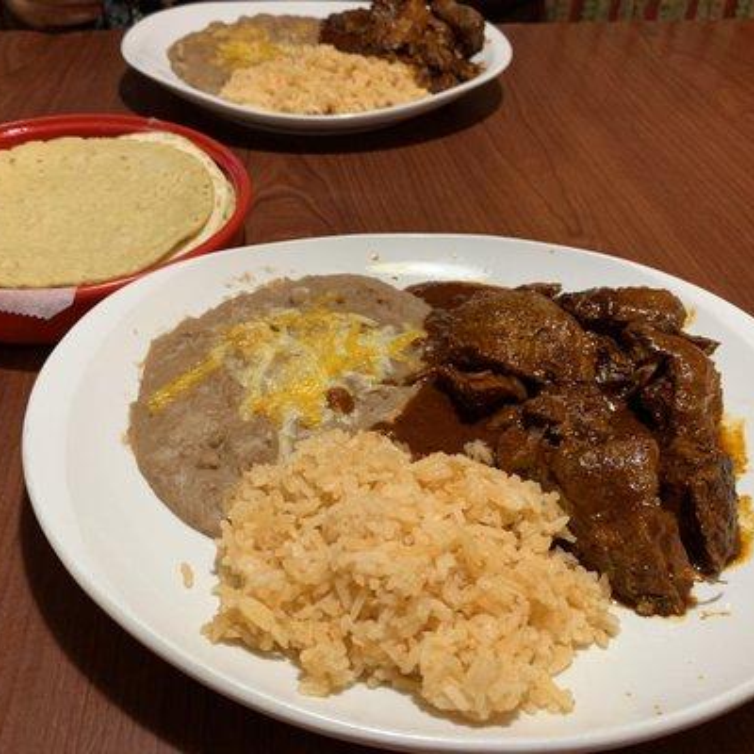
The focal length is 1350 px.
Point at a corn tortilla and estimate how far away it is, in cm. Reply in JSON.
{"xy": [59, 213], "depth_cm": 63.4}
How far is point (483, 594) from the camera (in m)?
0.46
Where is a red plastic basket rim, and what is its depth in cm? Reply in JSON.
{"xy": [70, 129], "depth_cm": 70.6}
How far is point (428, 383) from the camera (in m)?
0.55
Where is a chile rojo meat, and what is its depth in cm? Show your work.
Pixel: (589, 423)
Endpoints: (426, 283), (736, 551)
Size in pixels = sqrt((736 - 426)^2 + (551 - 283)^2) = 410 px
Real size: about 15.9 cm
Depth = focal length * real size / size in pixels = 1350 * 15.9 / 410 = 52.4 cm
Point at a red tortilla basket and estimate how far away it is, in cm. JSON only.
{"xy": [14, 136], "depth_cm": 69.5}
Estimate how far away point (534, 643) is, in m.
0.46
